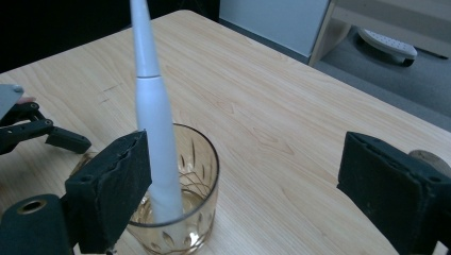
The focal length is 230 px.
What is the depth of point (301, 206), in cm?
24.3
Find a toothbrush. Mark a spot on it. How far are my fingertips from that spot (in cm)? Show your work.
Where the fingertips would meet: pixel (243, 140), depth ≈ 11.2 cm
Toothbrush: pixel (154, 118), depth ≈ 14.9 cm
Ahead = object depth - fingertip depth = 14.9 - 11.2 = 3.7 cm
Right of the fingertips ≈ -5.4 cm
Down from the fingertips ≈ -1.2 cm
Total distance = √(ahead² + right² + down²) = √(3.7² + (-5.4)² + (-1.2)²) = 6.7 cm
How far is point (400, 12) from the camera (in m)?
1.032
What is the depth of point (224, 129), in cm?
30.9
